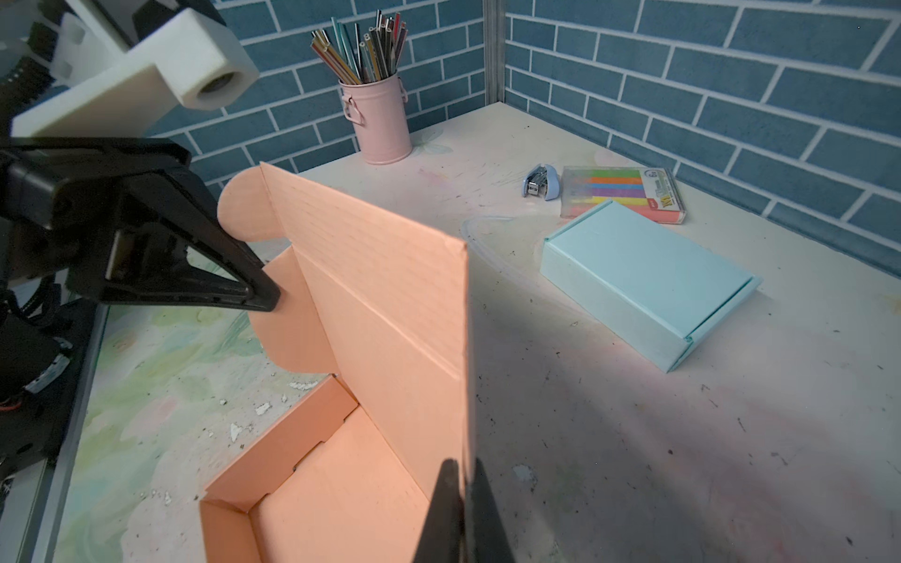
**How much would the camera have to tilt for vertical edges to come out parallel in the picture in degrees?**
45

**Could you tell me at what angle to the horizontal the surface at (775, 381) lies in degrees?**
0

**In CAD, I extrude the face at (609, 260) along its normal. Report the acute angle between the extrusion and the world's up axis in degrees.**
1

